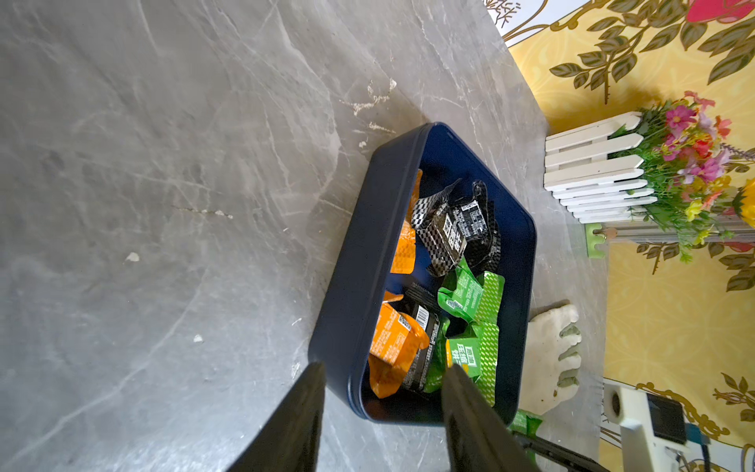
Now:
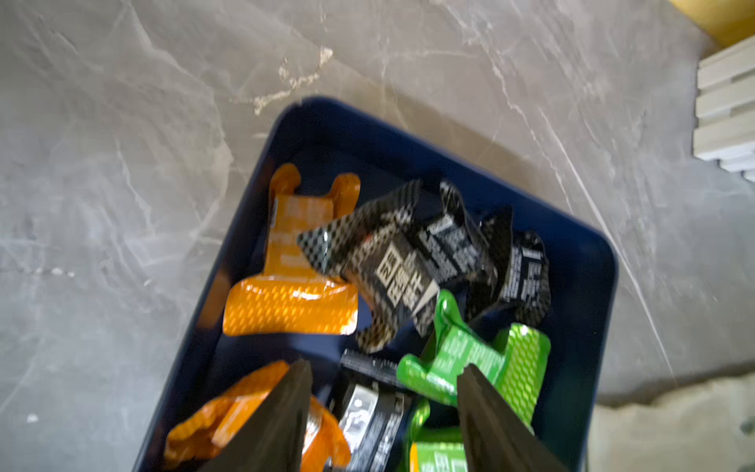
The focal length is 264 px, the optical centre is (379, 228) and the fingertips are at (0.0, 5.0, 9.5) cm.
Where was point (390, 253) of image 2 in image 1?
[447, 219]
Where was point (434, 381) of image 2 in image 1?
[452, 303]
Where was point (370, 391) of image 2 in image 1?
[425, 308]
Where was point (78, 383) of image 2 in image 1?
[234, 309]
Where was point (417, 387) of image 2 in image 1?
[444, 308]
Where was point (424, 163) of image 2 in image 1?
[463, 169]
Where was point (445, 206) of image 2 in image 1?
[474, 195]
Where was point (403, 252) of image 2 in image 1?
[452, 219]
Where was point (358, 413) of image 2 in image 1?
[421, 321]
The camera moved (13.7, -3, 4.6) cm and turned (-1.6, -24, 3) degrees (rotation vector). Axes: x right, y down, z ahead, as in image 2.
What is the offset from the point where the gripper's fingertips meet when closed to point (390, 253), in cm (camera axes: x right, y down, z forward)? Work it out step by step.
In image 1: (447, 219)
Lens distortion: small
With the camera's turn undone = (447, 219) rotated by (1.6, 24, -3) degrees = (588, 201)
Parallax in x = 588 - 390 = 198 px
Pixels from centre = 588 - 379 = 209 px
Depth = (focal length * move right - pixels from centre * move ahead) / parallax = (264 * 13.7 - 209 * 4.6) / 198 = (3616.8 - 961.4) / 198 = 2655.4 / 198 = 13.4 cm
Right of the camera = (x - centre x) * depth / focal length = (390 - 379) * 13.4 / 264 = 0.6 cm
Down from the camera = (y - centre y) * depth / focal length = (253 - 228) * 13.4 / 264 = 1.3 cm
Offset = (right, down, depth) - fingertips = (0.6, 1.3, 13.4) - (0.0, 5.0, 9.5) = (0.6, -3.7, 3.9) cm
Would closing now pinch that exact spot? no
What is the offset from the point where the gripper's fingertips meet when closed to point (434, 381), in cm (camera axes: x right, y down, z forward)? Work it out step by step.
In image 1: (452, 303)
Lens distortion: small
With the camera's turn undone = (452, 303) rotated by (1.6, 24, -3) degrees = (600, 304)
Parallax in x = 600 - 434 = 166 px
Pixels from centre = 600 - 379 = 221 px
Depth = (focal length * move right - pixels from centre * move ahead) / parallax = (264 * 13.7 - 221 * 4.6) / 166 = (3616.8 - 1016.6) / 166 = 2600.2 / 166 = 15.7 cm
Right of the camera ~ 3.3 cm
Down from the camera ~ 8.5 cm
Offset = (right, down, depth) - fingertips = (3.3, 8.5, 15.7) - (0.0, 5.0, 9.5) = (3.3, 3.5, 6.2) cm
Would closing now pinch that exact spot? no
